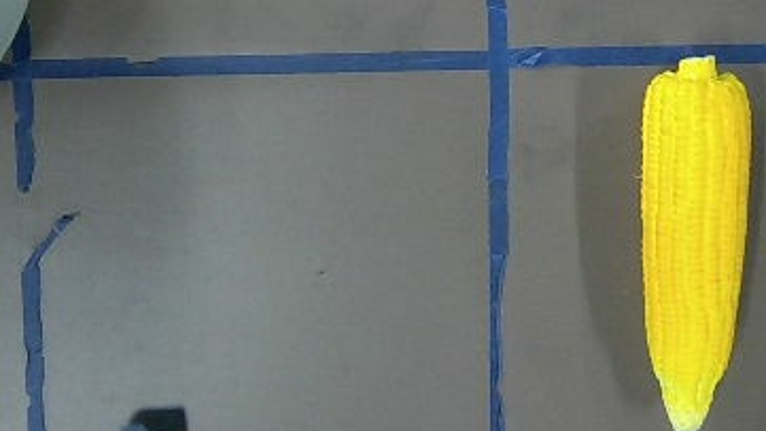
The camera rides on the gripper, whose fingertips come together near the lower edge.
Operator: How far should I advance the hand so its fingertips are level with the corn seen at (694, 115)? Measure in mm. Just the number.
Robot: 302
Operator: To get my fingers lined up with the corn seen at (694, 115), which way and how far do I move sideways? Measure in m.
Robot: right: 0.118
